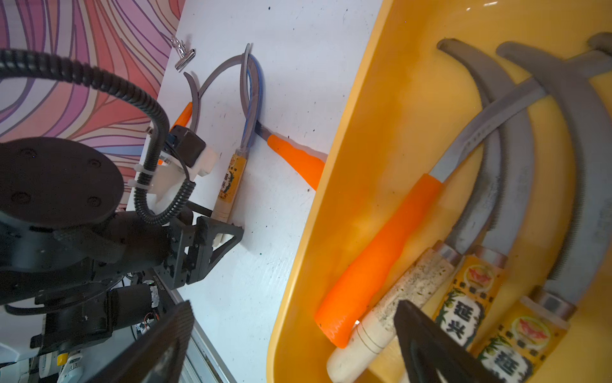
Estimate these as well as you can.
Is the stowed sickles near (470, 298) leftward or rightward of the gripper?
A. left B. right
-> B
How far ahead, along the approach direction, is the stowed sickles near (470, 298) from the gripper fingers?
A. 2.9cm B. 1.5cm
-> A
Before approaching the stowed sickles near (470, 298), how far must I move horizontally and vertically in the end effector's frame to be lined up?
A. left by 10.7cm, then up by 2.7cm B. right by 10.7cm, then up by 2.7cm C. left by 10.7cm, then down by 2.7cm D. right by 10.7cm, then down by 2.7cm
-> D
